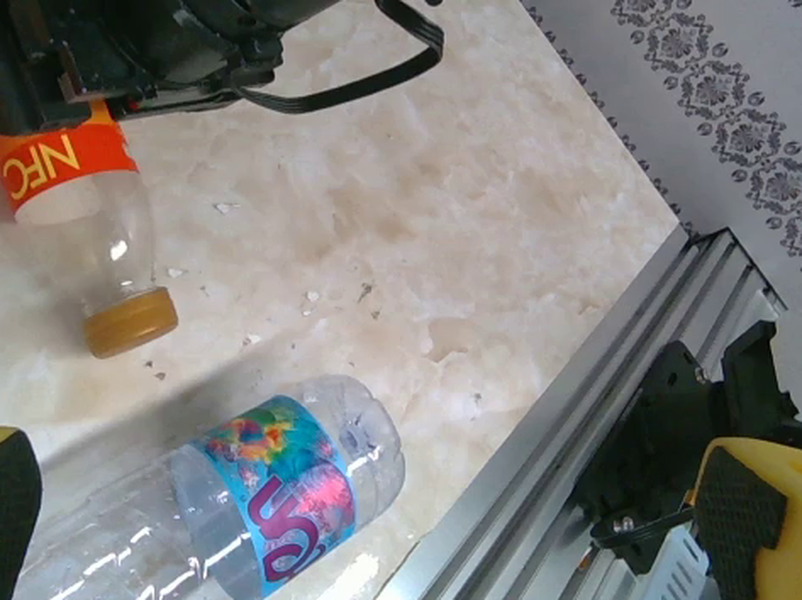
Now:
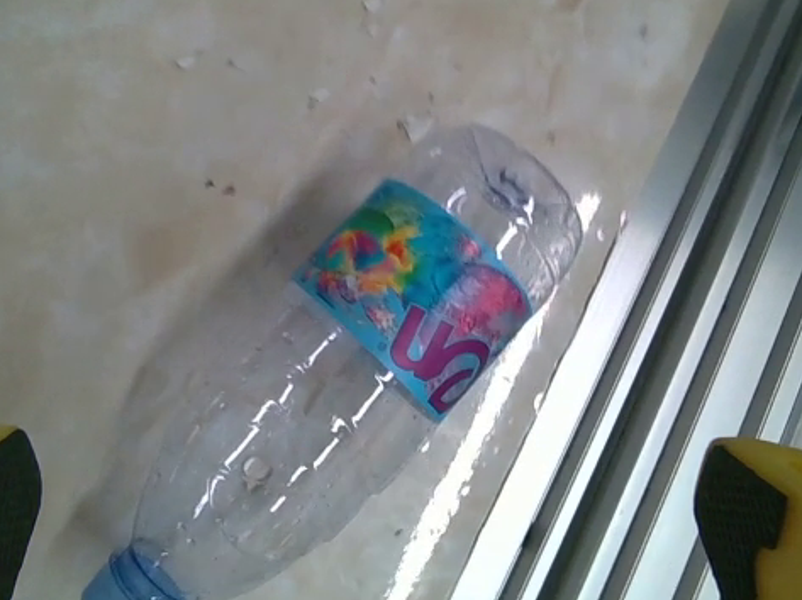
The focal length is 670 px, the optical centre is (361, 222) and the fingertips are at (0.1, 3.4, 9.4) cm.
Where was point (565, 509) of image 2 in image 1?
out of view
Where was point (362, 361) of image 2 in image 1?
[226, 509]
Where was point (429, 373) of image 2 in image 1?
[271, 534]
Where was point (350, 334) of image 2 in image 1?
[222, 483]
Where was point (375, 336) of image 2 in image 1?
[240, 489]
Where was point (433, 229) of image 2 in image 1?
[303, 428]
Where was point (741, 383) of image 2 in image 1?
out of view
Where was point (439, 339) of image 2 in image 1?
[286, 509]
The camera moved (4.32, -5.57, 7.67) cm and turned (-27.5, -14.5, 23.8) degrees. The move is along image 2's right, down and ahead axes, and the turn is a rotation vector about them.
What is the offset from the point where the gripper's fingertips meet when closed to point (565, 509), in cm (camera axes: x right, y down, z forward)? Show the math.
Match in image 1: out of view, so can't triangulate
Depth ≈ 26.8 cm
Right of the camera = (x - centre x) * depth / focal length = (565 - 361) * 26.8 / 670 = 8.2 cm
Down from the camera = (y - centre y) * depth / focal length = (509 - 222) * 26.8 / 670 = 11.5 cm
Offset = (right, down, depth) - fingertips = (8.2, 11.5, 26.8) - (0.1, 3.4, 9.4) = (8.1, 8.1, 17.4) cm
Between the fingers? no
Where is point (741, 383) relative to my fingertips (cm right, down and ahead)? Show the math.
Match in image 1: out of view, so can't triangulate
Depth ≈ 28.9 cm
Right of the camera ≈ 16.6 cm
Down from the camera ≈ 7.1 cm
Offset = (right, down, depth) - fingertips = (16.6, 7.1, 28.9) - (0.1, 3.4, 9.4) = (16.5, 3.7, 19.5) cm
Between the fingers? no
